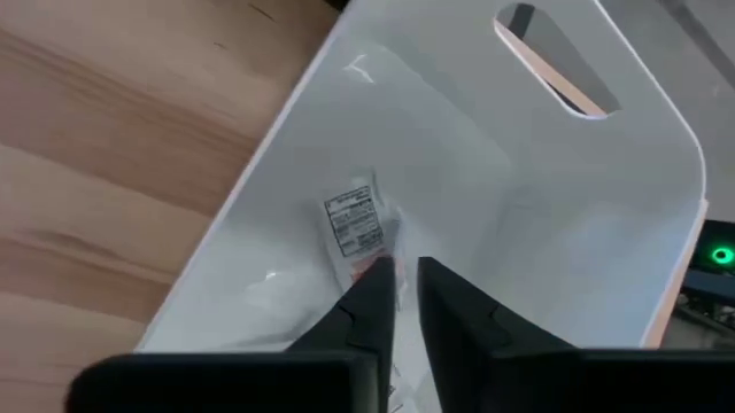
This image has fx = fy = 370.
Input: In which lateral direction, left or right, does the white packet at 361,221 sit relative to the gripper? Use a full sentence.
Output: In this image, the white packet at 361,221 sits on the gripper's left.
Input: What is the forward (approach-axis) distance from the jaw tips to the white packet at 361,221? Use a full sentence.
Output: Along the tool axis, the white packet at 361,221 sits beyond the tool tip by 2.1 in.
